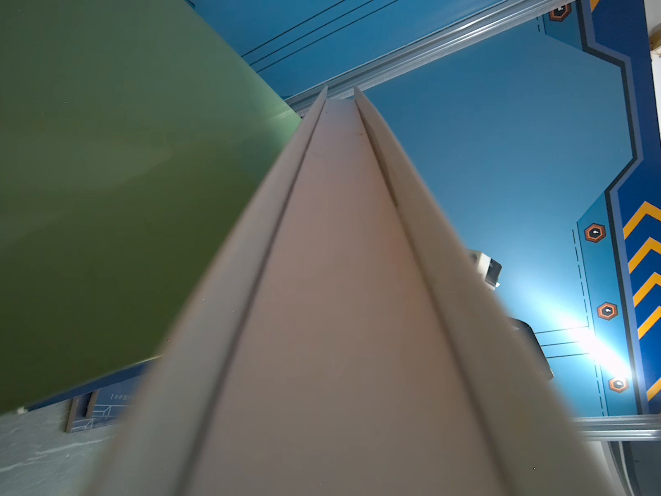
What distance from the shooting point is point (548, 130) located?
0.663 meters

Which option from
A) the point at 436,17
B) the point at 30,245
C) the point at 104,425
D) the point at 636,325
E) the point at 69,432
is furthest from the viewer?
the point at 636,325

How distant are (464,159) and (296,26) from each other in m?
0.501

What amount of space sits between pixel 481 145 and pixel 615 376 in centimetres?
67.7

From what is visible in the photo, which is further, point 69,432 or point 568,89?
point 568,89

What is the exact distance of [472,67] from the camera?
0.685 m

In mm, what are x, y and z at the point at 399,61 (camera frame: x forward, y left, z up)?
(709, -180, 453)

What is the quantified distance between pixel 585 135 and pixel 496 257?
33.4 cm

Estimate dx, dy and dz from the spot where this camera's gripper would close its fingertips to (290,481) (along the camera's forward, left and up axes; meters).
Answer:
(-0.048, 0.009, 0.013)

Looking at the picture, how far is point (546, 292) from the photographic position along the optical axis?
73.1cm

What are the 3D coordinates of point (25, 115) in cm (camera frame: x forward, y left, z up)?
(9.4, 10.0, 4.1)

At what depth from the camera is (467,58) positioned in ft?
2.245

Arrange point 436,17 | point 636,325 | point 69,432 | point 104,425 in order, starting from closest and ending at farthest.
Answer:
point 69,432 → point 104,425 → point 436,17 → point 636,325

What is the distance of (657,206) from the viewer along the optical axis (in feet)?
2.067

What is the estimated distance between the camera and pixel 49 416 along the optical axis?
292 mm

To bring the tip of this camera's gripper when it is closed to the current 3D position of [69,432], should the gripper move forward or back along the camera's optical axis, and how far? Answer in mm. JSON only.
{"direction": "forward", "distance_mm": 208}

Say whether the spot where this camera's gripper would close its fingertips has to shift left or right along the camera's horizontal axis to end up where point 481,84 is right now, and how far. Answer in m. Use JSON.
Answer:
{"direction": "right", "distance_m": 0.381}

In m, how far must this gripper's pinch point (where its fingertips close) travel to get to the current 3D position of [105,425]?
0.382

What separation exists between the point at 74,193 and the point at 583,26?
3.124 ft

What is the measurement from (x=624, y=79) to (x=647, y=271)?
42.8 cm

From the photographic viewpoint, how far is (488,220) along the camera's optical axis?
2.431 feet

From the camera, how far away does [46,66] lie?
10.1 cm

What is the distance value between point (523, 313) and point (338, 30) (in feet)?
2.651

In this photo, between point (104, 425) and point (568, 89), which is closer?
point (104, 425)

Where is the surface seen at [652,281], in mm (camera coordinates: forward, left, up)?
(660, -793, -76)

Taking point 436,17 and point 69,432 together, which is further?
point 436,17

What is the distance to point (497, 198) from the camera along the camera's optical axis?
72.4 cm
